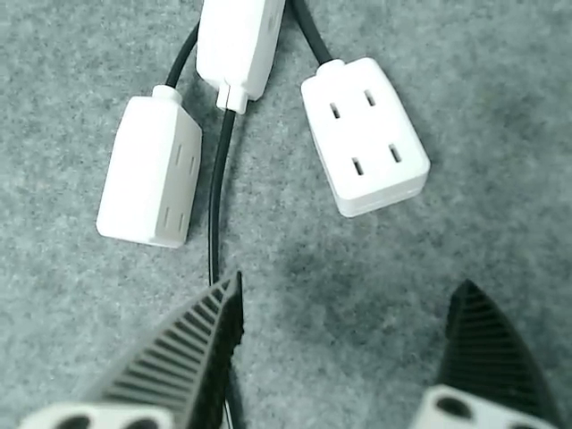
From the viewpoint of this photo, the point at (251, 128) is 6 in away.
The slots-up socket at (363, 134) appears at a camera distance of 5 in.
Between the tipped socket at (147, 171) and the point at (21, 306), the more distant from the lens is the point at (21, 306).
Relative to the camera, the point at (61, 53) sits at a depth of 7 in.
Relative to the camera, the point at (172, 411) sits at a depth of 3 in.
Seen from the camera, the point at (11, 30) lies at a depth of 7 in.
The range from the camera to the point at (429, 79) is 6 in.
